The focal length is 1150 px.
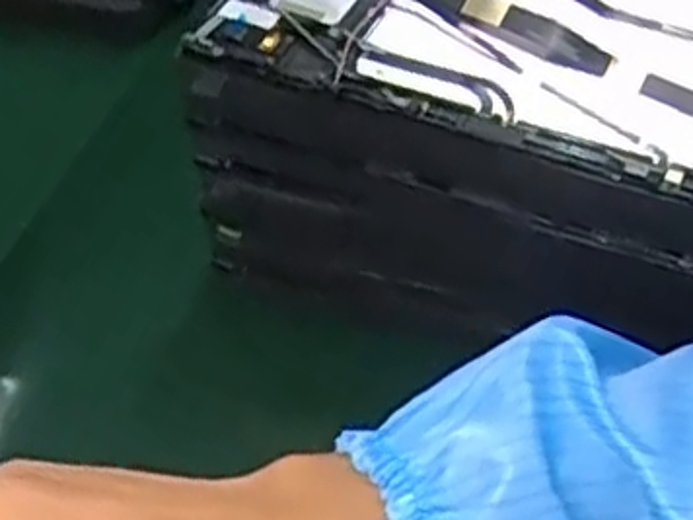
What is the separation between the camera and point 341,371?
509 mm

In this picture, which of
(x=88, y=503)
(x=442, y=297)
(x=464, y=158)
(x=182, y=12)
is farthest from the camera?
(x=182, y=12)

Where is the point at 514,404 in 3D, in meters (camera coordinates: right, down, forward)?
(0.049, 0.042, 0.329)

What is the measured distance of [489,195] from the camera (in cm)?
41.9

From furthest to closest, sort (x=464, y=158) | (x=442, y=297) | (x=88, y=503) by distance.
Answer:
1. (x=442, y=297)
2. (x=464, y=158)
3. (x=88, y=503)

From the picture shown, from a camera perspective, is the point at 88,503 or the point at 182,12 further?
the point at 182,12

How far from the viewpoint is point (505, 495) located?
1.034ft

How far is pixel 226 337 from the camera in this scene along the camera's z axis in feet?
1.680

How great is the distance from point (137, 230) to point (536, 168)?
0.191 metres

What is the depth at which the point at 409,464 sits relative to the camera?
0.333m

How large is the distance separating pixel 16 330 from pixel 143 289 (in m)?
0.059

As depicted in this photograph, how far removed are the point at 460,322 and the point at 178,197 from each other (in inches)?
5.23

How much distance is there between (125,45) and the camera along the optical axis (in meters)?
0.646

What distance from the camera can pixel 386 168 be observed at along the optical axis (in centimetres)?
43.2

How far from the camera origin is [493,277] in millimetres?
452

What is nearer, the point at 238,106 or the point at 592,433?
the point at 592,433

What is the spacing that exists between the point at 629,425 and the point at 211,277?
225 mm

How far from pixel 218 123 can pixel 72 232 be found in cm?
10.2

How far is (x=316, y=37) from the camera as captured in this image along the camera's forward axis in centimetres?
44.6

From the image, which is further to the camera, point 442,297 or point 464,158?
point 442,297

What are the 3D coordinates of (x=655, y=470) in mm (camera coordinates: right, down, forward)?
(89, 61, 322)

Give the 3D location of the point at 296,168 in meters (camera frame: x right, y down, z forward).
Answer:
(-0.019, -0.036, 0.452)

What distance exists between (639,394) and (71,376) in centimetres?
26.7
